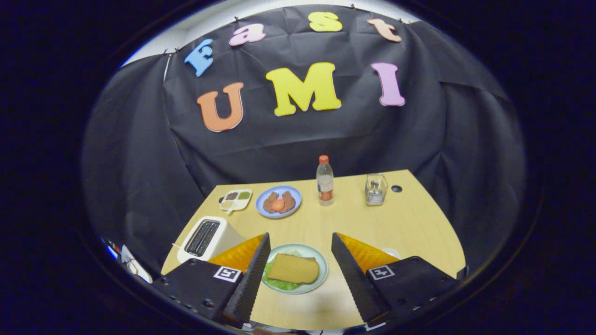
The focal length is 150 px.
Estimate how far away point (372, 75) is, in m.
0.55
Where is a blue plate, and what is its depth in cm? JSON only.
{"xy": [280, 189], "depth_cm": 71.3}
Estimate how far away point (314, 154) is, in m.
0.83
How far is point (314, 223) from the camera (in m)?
0.51
